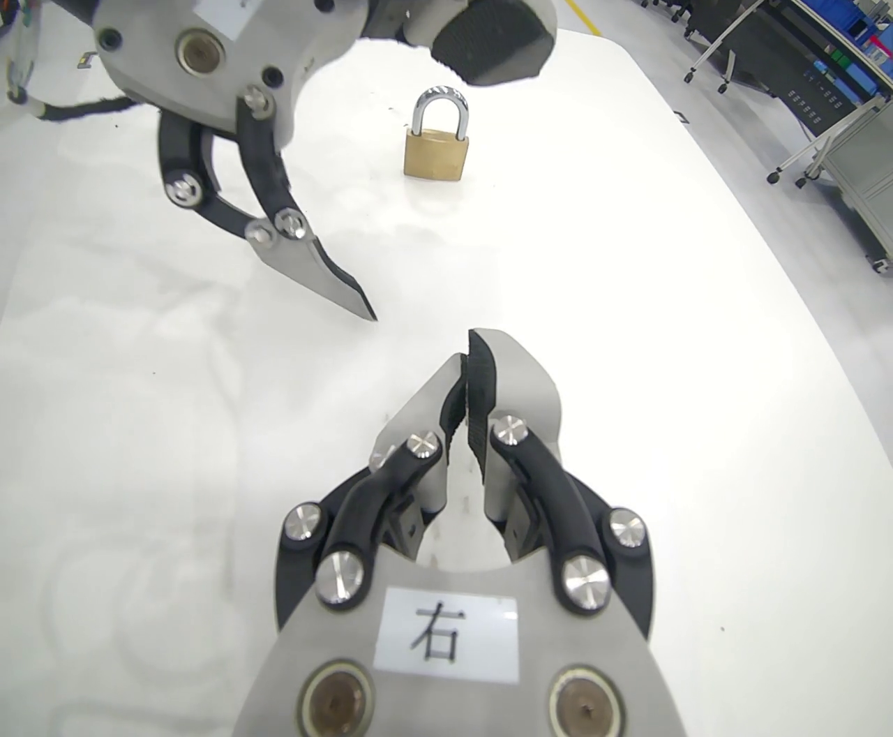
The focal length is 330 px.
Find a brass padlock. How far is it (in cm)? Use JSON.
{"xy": [435, 154], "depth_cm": 24.0}
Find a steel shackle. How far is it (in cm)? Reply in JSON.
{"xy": [438, 93], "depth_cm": 20.5}
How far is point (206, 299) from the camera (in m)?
0.184
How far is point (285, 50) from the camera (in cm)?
8.6
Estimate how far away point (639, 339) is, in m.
0.233
